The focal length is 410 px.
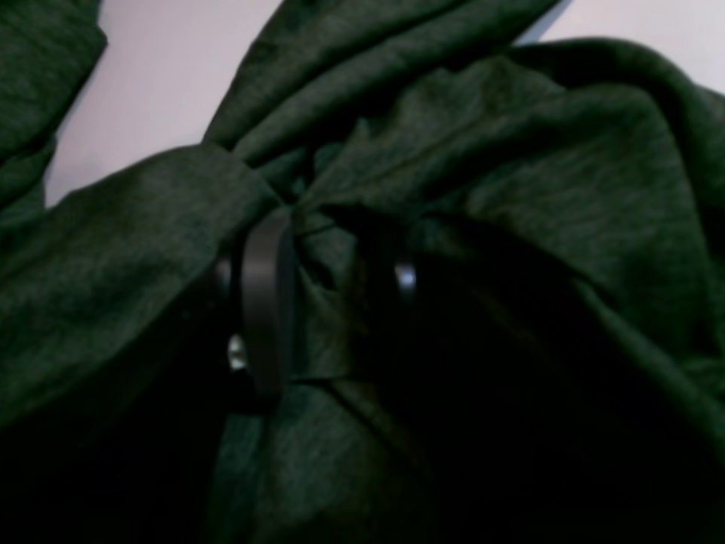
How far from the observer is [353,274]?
10.7 cm

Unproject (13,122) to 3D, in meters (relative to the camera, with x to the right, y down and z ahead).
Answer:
(-0.156, -0.067, 0.170)

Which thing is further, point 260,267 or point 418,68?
point 418,68

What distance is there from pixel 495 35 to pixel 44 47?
7.43 inches

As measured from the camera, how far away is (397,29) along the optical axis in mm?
118

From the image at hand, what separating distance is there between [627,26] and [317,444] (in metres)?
0.14

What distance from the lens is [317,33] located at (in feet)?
0.39

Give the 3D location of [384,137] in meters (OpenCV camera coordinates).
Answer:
(0.005, -0.036, 0.112)

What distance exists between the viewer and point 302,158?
12.0cm

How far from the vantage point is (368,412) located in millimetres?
99

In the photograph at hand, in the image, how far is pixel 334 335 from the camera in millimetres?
104

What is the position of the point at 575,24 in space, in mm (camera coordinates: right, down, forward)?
(60, -70, 122)

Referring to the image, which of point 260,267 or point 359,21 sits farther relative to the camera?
point 359,21

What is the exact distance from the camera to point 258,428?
3.97 inches

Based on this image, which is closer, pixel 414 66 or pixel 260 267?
pixel 260 267

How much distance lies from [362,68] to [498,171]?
47 mm

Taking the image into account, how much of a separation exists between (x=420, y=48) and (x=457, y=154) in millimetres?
35

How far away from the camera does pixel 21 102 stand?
17.1cm

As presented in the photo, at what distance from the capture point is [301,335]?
105 millimetres

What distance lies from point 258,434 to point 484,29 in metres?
0.12

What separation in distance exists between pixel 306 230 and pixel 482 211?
0.04 metres
